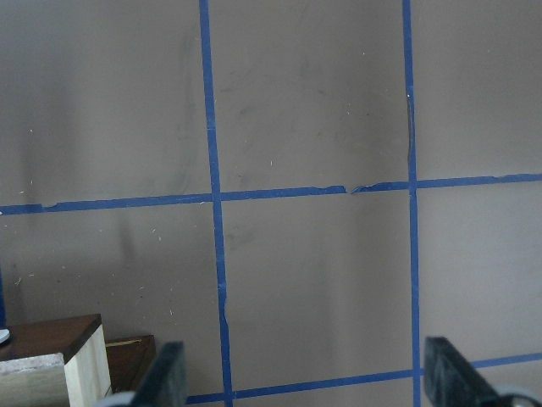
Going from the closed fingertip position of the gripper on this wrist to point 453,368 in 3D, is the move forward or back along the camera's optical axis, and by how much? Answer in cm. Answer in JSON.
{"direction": "back", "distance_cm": 3.9}

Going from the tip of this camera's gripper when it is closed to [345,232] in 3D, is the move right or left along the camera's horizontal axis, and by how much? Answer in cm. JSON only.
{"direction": "right", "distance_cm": 7.7}

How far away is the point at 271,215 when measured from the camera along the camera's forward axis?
465 mm

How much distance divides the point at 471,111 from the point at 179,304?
42.4 cm

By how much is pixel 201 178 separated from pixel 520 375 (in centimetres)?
49.6

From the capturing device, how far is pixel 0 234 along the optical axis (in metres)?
0.43

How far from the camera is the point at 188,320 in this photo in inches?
18.21

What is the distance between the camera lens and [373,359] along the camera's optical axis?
0.50 metres

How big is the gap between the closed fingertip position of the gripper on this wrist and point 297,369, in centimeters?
35.5

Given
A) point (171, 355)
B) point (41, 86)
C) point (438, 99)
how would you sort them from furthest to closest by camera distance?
point (438, 99) → point (41, 86) → point (171, 355)

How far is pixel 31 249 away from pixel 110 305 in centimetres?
10.6

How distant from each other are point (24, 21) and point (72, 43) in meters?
0.05

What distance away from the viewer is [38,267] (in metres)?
0.44

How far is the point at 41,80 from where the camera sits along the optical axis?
422 mm

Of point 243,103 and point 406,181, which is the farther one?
point 406,181

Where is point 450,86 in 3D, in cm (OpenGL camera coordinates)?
(21.9, 14.4, -47.9)

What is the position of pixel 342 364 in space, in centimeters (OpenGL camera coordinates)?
(8.8, -19.9, -49.1)

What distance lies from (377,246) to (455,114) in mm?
189

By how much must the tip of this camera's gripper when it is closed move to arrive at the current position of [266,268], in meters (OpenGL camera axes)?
(-0.019, -0.018, -0.309)

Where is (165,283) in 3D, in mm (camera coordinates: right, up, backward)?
(-123, -91, -456)

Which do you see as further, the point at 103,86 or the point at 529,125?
the point at 529,125

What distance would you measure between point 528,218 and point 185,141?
443 millimetres

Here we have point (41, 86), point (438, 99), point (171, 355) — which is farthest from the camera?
point (438, 99)

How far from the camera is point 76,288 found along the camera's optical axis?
0.44 m

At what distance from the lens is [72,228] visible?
1.438ft

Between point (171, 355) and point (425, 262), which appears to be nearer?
point (171, 355)

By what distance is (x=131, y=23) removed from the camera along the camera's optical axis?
1.404 feet
